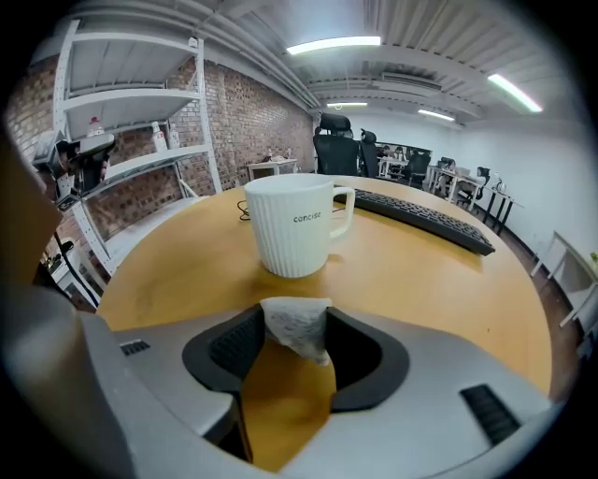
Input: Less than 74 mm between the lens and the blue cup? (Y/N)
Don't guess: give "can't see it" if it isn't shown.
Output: can't see it
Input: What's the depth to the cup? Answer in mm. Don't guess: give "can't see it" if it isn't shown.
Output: 123 mm
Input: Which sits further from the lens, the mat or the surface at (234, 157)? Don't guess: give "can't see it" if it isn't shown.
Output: can't see it
